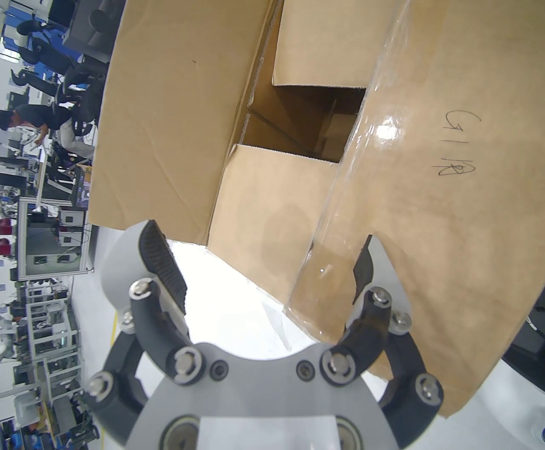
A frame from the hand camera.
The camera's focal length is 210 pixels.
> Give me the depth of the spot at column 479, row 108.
3.7 in
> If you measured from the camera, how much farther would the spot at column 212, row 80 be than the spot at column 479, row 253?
4.8 in
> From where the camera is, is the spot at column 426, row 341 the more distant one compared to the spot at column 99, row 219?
no
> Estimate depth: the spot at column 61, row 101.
82.8 in
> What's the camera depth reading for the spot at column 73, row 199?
87.2 in
